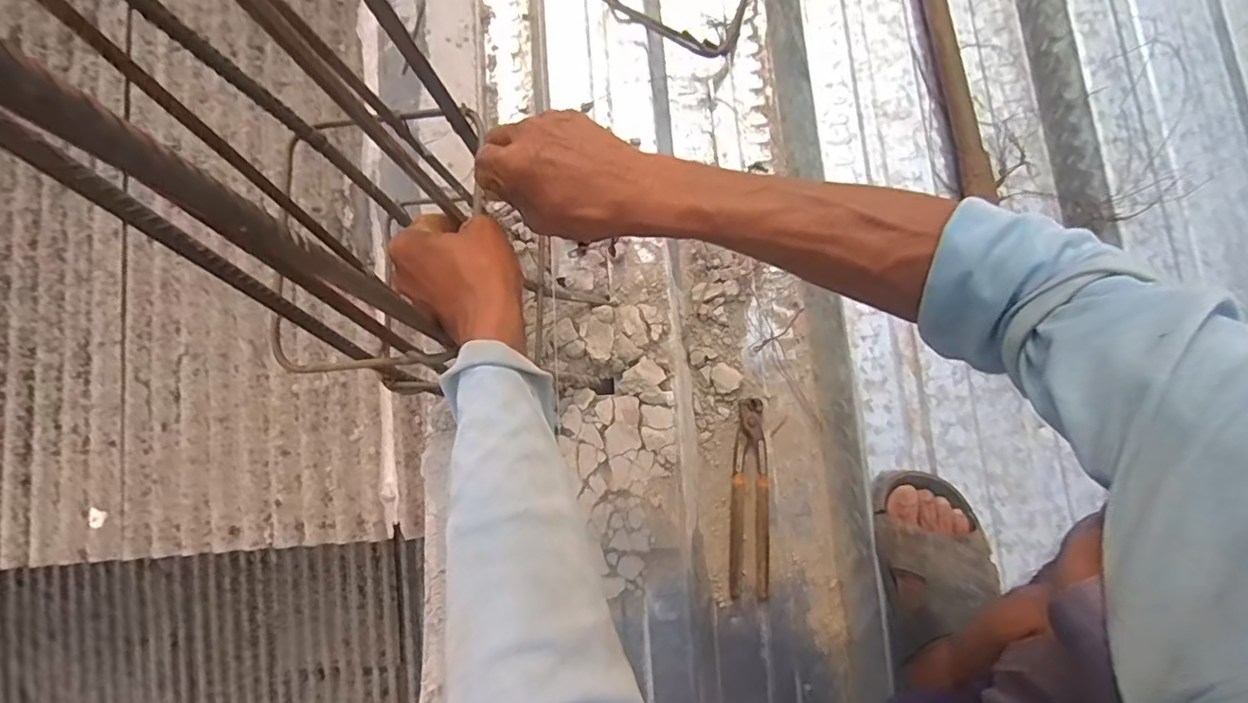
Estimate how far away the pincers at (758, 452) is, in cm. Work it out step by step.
Edge pixels: (758, 398), (758, 600)
Actual size ≈ 23.3 cm
Size in the image = 600 - 398 = 202 px
Focal length ≈ 570 px
Distance from the camera = focal length * actual size / size in the image = 570 * 23.3 / 202 = 65.7 cm
